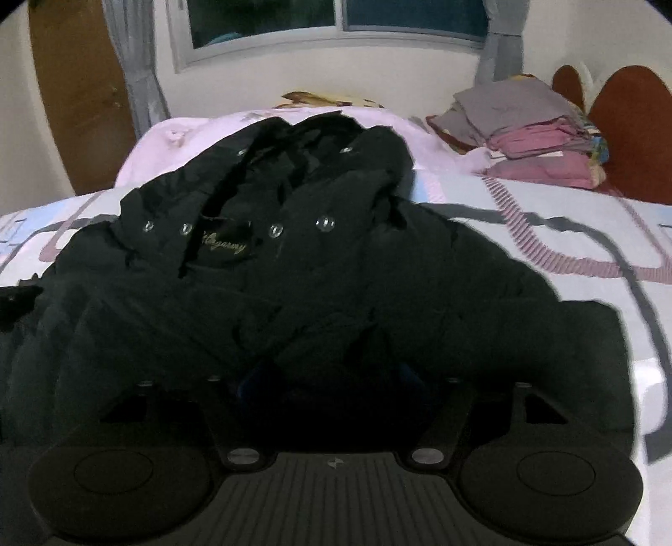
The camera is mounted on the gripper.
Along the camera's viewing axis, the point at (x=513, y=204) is 268 mm out.
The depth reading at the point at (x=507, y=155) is 847 mm.
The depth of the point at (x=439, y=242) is 166 mm.
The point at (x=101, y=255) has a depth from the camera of 186 mm.
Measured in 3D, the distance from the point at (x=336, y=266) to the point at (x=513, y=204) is 216 mm.
